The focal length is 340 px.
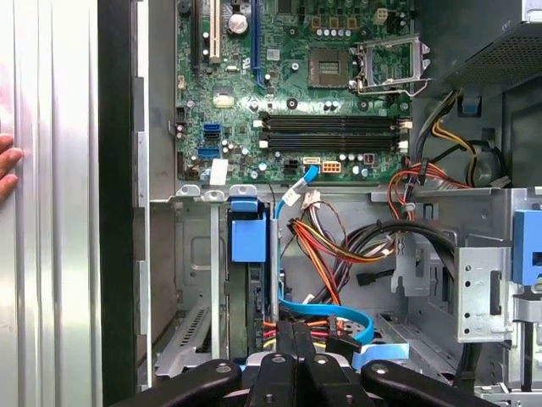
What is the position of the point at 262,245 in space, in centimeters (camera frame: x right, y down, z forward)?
(-0.6, 2.3, 20.9)

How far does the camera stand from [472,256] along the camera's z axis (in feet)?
0.680

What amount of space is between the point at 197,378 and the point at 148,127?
14.7 centimetres

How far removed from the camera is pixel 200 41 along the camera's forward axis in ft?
1.104

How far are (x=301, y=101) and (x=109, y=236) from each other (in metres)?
0.235

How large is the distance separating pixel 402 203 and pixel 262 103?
17.5cm

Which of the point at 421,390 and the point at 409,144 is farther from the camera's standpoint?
the point at 409,144

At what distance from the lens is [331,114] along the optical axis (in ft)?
1.139

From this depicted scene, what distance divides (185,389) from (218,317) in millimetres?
120

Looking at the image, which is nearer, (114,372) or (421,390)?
(421,390)

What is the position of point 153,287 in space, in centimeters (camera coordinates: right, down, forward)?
(-9.5, 6.4, 27.2)

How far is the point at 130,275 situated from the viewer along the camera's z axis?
19.1cm

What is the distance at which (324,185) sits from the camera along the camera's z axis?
0.357 metres

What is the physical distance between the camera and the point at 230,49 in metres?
0.342

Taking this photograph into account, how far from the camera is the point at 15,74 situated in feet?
1.167

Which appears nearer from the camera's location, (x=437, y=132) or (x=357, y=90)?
(x=437, y=132)

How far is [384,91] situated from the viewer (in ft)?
1.133

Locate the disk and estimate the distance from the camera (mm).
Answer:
(248, 240), 208 mm
